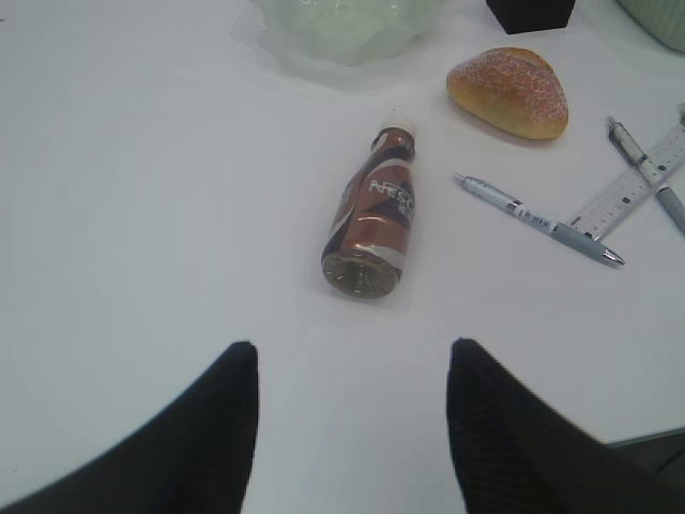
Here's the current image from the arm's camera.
[request] Which is farther from the spot the photo was taken from, the surface at 484,57 or the surface at 173,342?
[reply] That would be the surface at 484,57.
[request] what is distance of the surface at 531,335 to the camera
I need it in cm.
[reply] Estimated at 37.6 centimeters.
[request] For this image, determine the depth of the surface at 249,382. I need it in cm.
[reply] Maybe 11.0 centimeters.
